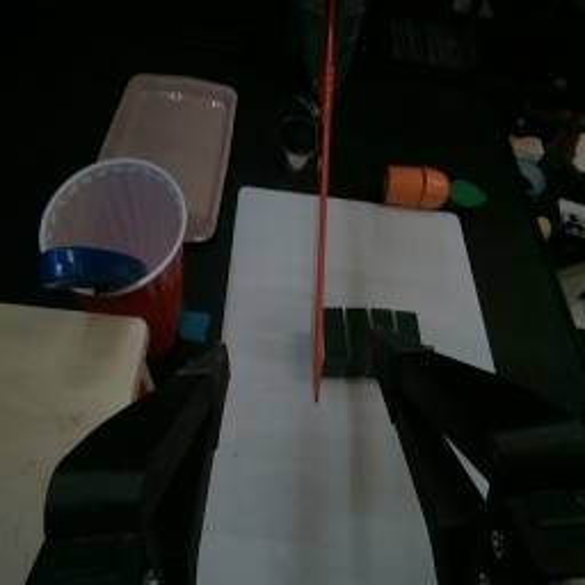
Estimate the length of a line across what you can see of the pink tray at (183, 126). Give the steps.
True size ≈ 15.7 cm
Opposite edges: (103, 143), (225, 165)
Size in pixels = √((225 - 103)² + (165 - 143)²) = 124 px
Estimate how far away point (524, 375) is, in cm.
38.1
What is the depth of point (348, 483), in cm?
30.9
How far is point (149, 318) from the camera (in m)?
0.281
